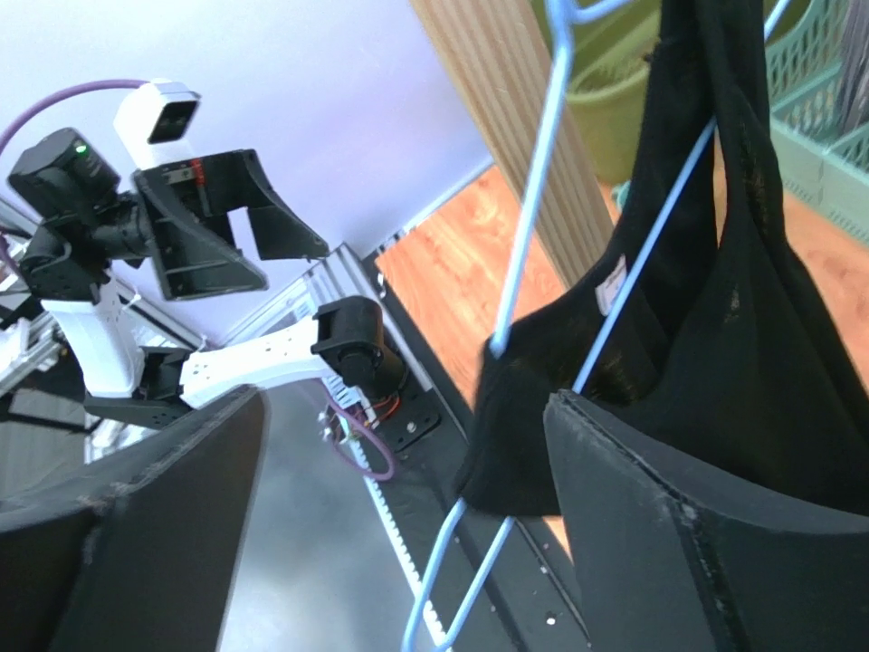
**To end up at the fabric at x=724, y=372, should the wooden post at x=482, y=30 be nudged left or right?**
right

**can you tell me if the fabric at x=724, y=372 is down or up from the wooden post at x=482, y=30 in the picture?**
down

**Does forward motion of 20 cm put the gripper's fingertips on the near side of the point level with the fabric at x=724, y=372? Answer yes or no.**
no

